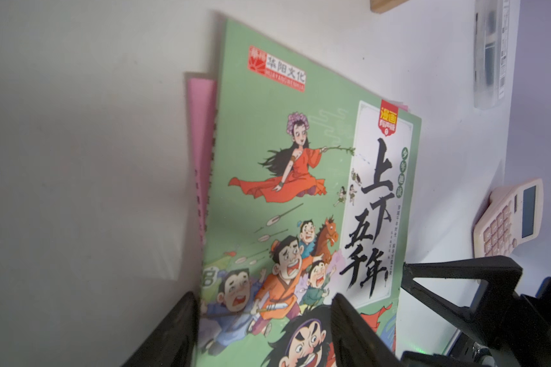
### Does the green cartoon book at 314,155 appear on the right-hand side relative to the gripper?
yes

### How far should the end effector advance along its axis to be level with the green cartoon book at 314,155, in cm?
4.6

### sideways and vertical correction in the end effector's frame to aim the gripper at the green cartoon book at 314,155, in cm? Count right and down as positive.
[2.7, -4.6]

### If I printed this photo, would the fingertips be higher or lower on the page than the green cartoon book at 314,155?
lower

